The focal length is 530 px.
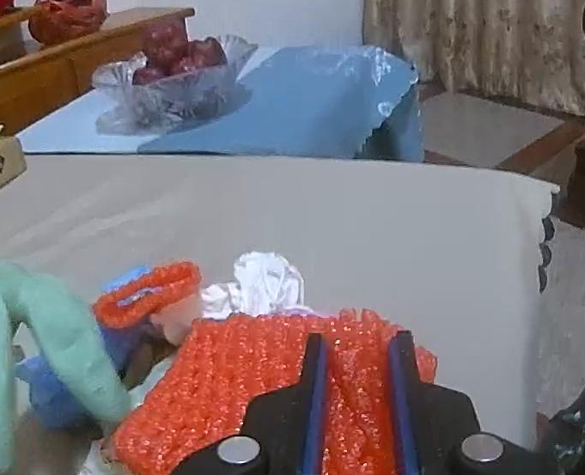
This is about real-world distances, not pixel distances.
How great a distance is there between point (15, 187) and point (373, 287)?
0.532 m

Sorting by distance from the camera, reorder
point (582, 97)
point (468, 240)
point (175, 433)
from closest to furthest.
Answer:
1. point (175, 433)
2. point (468, 240)
3. point (582, 97)

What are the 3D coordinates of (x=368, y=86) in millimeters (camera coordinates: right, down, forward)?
(140, -287, 968)

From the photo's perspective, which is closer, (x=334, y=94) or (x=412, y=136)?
(x=334, y=94)

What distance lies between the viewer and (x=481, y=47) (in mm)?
2128

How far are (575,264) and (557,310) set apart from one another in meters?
0.185

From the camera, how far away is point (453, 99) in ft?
7.231

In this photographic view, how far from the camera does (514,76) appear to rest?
6.809 ft

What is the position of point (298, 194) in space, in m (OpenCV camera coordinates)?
(0.006, -0.043, 0.535)

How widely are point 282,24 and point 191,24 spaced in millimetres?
467

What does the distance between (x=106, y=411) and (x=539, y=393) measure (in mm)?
249

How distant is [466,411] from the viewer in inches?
3.53

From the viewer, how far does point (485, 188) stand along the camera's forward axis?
502mm

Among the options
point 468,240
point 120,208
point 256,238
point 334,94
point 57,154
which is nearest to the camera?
point 468,240

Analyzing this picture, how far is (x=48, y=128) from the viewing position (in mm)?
863

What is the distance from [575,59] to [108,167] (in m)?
1.917

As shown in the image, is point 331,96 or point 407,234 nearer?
point 407,234

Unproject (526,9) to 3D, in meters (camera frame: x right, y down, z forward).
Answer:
(0.955, -0.950, 1.895)

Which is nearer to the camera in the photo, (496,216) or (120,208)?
(496,216)

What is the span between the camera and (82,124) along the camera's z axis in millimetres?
841

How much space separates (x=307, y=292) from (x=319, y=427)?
0.310m

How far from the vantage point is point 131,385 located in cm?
31.4

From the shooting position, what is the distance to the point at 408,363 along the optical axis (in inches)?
4.21
